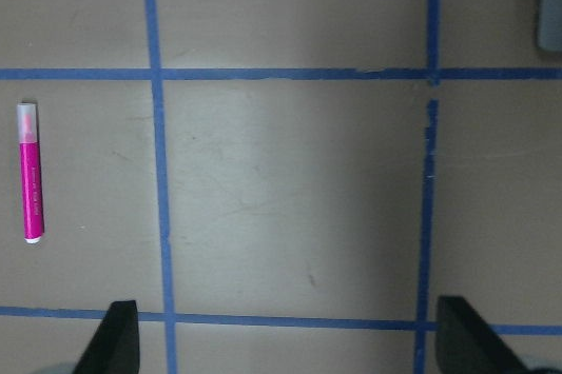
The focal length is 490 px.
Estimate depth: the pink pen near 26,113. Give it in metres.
0.445 metres

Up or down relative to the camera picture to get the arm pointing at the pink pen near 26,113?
up

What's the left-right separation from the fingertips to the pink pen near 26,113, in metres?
0.215 metres left

